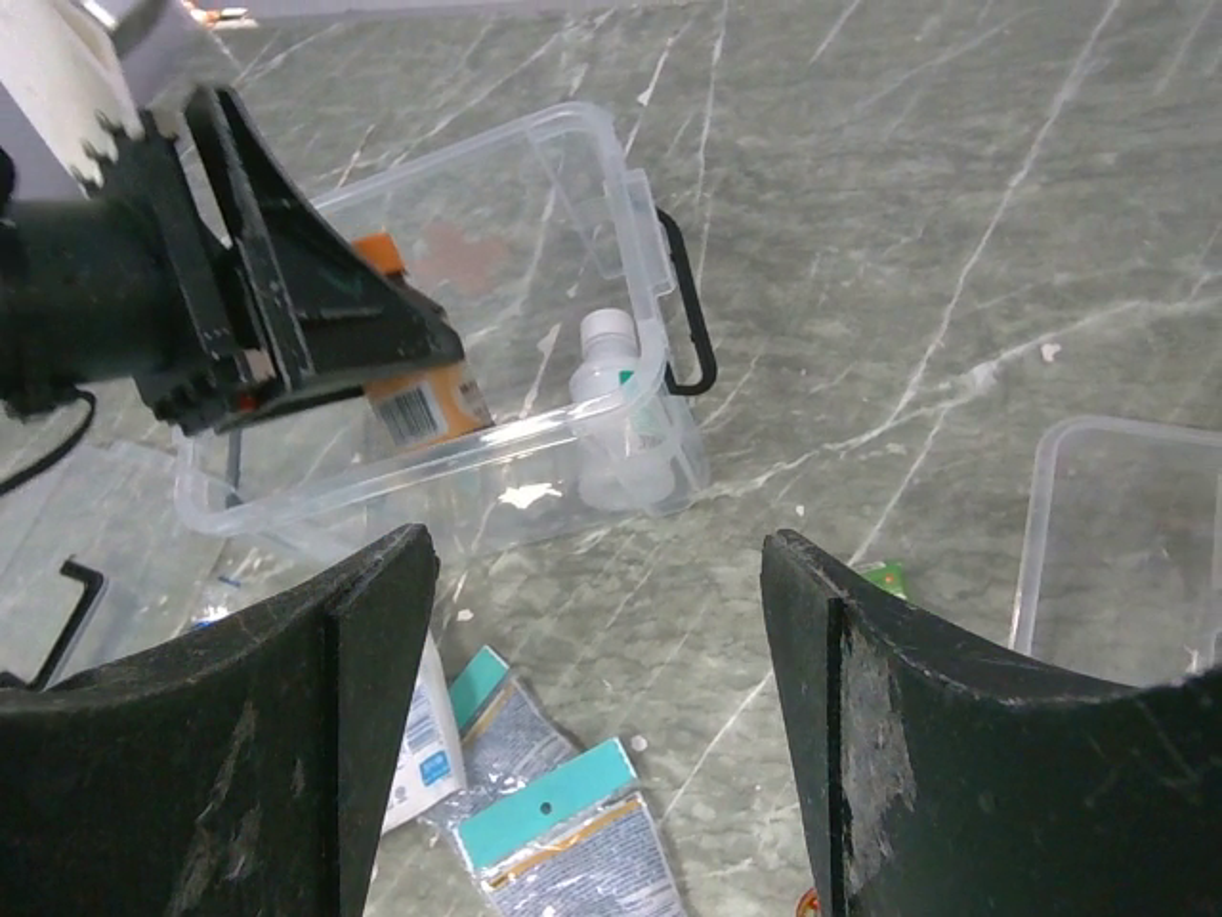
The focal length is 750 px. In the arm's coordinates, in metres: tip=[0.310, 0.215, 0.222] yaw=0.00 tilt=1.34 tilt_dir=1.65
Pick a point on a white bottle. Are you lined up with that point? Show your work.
White bottle: at (625, 457)
Spot straight below the gripper: (762, 690)
Offset right in the image ≈ -0.041 m
Offset up in the image ≈ 0.086 m
Image right, in the arm's axes = (cos(yaw), sin(yaw)) = (cos(0.00), sin(0.00)) = (1.000, 0.000)
Image up, in the arm's axes = (-sin(yaw), cos(yaw)) = (0.000, 1.000)
Move = offset right * image right + offset up * image up = -0.041 * (1.000, 0.000) + 0.086 * (0.000, 1.000) = (-0.041, 0.086) m
Goal = tip + move = (0.310, 0.215) + (-0.041, 0.086) = (0.269, 0.301) m
Distance to move = sqrt((-0.041)^2 + 0.086^2) = 0.095 m
Lined up (within 0.02 m)? 0.095 >= 0.02, so no
